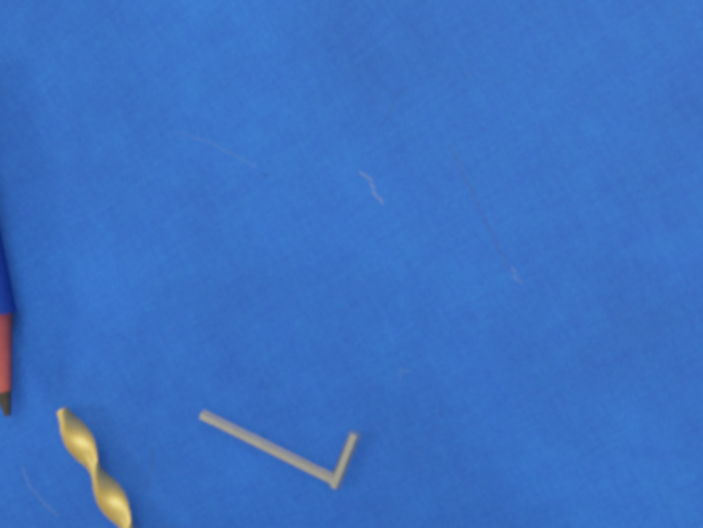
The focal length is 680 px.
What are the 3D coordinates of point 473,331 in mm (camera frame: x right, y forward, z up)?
(33, 183, -18)

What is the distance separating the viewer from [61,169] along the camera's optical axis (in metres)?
0.213

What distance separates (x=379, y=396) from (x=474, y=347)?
31mm

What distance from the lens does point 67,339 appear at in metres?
0.218

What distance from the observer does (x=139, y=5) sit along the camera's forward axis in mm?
202

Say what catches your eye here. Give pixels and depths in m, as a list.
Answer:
- hex key (287, 455): 0.197 m

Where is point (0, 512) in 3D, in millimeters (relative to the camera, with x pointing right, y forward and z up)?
(-124, 231, -88)

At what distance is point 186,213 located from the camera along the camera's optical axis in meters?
0.203

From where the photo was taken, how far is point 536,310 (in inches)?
7.03

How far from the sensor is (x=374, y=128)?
7.33 inches

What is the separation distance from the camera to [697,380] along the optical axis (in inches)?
6.68

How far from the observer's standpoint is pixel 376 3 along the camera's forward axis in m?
0.184

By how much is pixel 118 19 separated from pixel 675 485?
203mm
